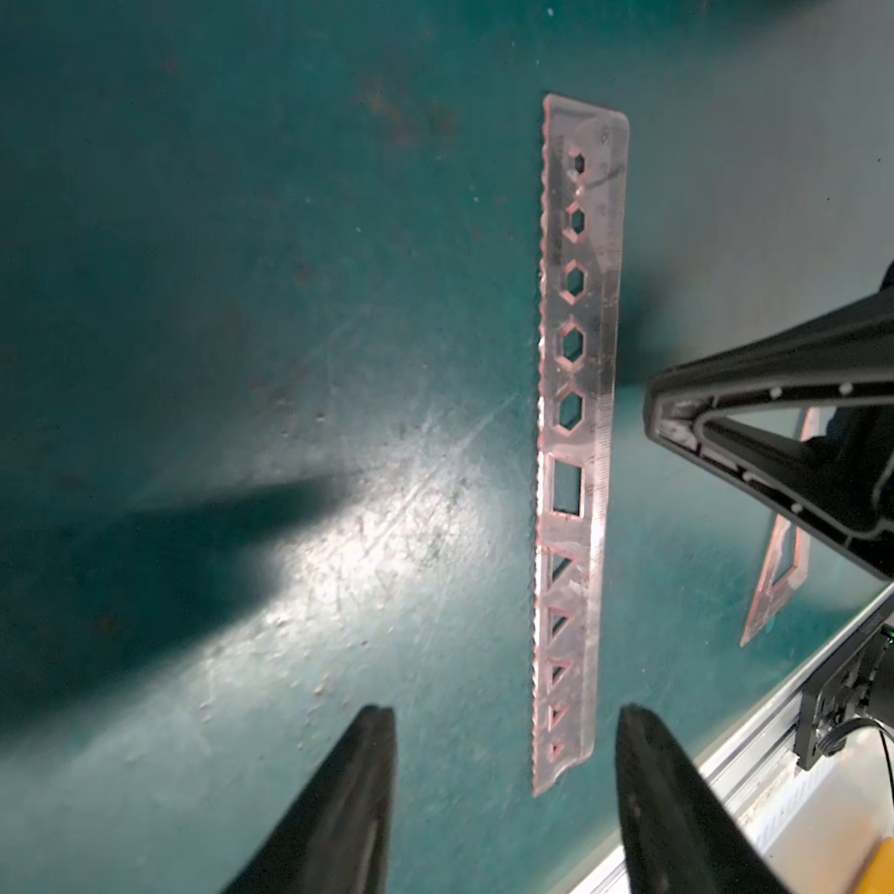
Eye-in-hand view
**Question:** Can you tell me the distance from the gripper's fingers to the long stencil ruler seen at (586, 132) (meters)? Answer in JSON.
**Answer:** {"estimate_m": 0.137}

